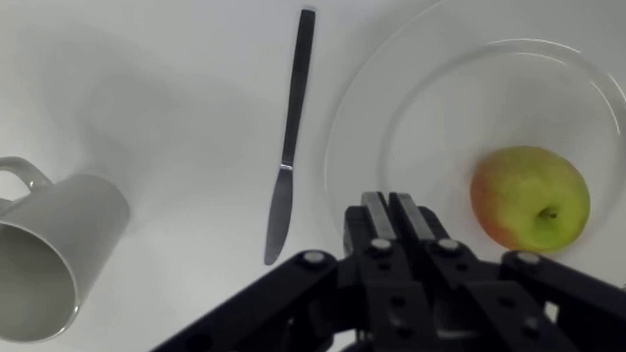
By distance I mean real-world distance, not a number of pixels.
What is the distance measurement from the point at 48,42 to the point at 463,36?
0.948 feet

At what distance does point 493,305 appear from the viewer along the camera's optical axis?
3.79 inches

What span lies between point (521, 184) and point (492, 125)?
0.210 ft

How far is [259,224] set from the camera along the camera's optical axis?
0.376 meters

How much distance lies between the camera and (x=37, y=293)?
309 mm

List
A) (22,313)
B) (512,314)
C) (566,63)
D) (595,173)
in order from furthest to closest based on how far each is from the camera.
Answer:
(595,173) → (566,63) → (22,313) → (512,314)

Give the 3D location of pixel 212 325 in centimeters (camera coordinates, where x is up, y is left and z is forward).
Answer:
(-3.0, 2.0, 9.4)

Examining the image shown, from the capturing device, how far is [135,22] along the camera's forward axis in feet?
1.055

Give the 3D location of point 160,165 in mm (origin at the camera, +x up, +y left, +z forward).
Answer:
(8, 119, 359)

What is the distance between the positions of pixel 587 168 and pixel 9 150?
0.437m

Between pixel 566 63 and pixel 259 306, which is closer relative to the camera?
pixel 259 306

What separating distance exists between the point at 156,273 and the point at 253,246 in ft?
0.294

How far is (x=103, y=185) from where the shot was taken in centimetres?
35.9

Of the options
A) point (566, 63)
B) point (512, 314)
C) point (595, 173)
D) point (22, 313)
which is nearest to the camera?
point (512, 314)

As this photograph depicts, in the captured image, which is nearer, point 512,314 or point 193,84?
point 512,314

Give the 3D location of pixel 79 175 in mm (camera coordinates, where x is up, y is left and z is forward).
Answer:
(1, 186, 364)

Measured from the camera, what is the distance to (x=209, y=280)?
396 mm

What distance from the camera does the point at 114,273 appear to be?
39.6cm

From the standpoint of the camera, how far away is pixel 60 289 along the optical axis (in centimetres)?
31.3

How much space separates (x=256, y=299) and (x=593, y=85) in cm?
31.1

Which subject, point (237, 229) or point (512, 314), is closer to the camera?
point (512, 314)

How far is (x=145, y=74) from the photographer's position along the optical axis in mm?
335
